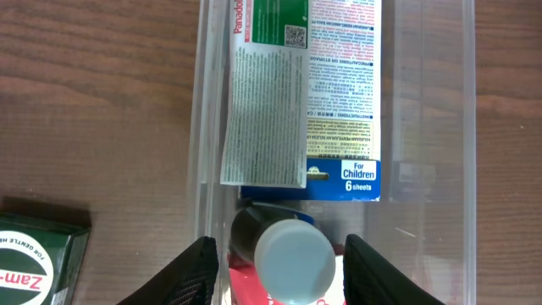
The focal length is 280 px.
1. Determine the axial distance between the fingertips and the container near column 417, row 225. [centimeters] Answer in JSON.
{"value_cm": 10.8}
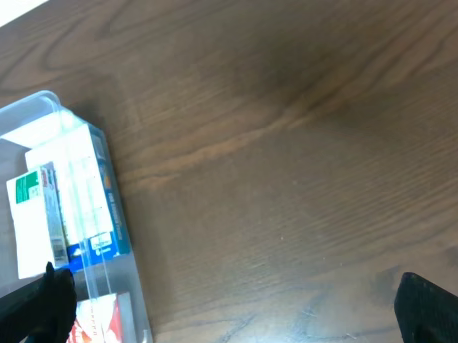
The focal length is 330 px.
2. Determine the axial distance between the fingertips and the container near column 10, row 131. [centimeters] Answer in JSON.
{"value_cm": 30.0}
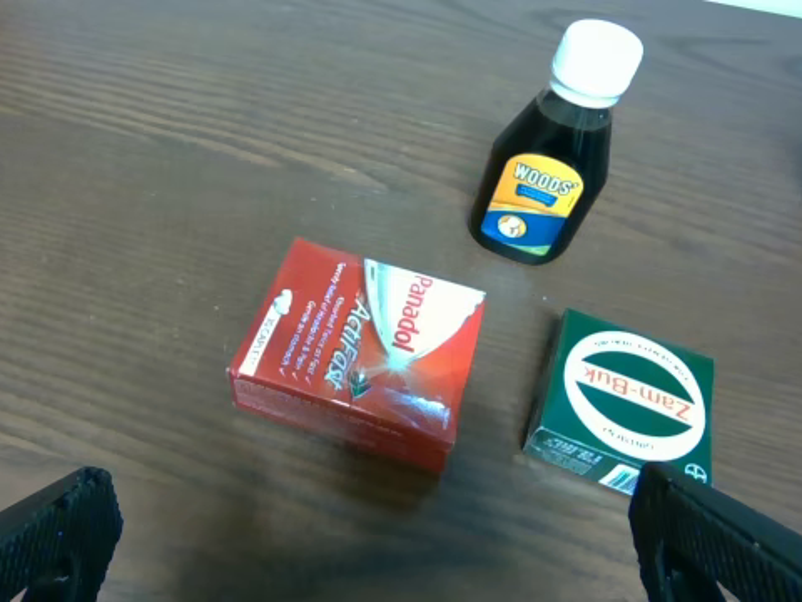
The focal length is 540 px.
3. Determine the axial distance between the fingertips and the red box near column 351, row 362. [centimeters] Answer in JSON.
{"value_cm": 10.3}
